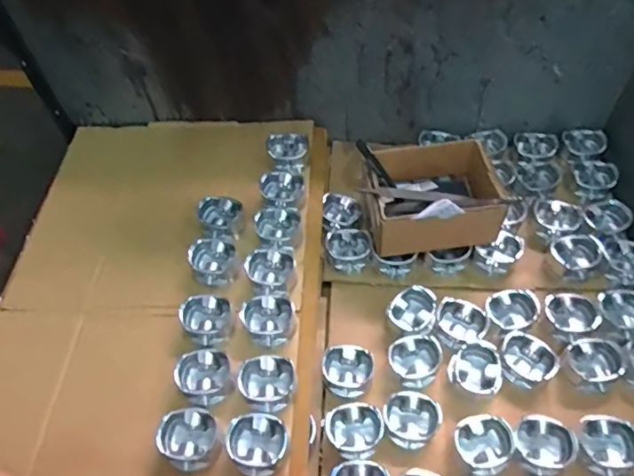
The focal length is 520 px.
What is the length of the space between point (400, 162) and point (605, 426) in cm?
47.6

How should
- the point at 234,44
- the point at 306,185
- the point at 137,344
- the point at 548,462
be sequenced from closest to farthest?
the point at 548,462
the point at 137,344
the point at 306,185
the point at 234,44

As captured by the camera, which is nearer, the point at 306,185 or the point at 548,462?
the point at 548,462

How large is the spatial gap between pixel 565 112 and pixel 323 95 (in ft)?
1.486

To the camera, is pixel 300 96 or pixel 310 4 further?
pixel 300 96

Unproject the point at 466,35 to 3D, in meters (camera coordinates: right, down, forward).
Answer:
(0.244, -0.331, 0.843)

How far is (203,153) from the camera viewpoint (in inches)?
37.15

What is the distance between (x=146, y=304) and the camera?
846 millimetres

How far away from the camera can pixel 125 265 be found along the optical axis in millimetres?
880

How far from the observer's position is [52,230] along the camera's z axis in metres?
0.896

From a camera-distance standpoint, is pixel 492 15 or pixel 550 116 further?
pixel 550 116

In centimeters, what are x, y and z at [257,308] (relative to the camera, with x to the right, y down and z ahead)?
(-8.6, 10.3, 75.6)

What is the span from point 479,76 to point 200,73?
21.12 inches

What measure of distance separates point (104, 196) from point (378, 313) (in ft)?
1.706

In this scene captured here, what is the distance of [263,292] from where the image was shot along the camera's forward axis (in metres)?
0.772

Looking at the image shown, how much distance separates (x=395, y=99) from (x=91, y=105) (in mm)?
606

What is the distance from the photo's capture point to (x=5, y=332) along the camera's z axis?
2.712 feet

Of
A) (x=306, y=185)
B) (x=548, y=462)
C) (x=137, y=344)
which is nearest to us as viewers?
(x=548, y=462)

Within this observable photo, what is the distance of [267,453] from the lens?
25.45 inches

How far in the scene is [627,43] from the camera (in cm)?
83.7

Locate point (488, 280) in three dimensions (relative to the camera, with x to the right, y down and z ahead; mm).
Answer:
(289, 71, 868)

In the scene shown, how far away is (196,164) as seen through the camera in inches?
36.68

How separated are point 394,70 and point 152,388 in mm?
653
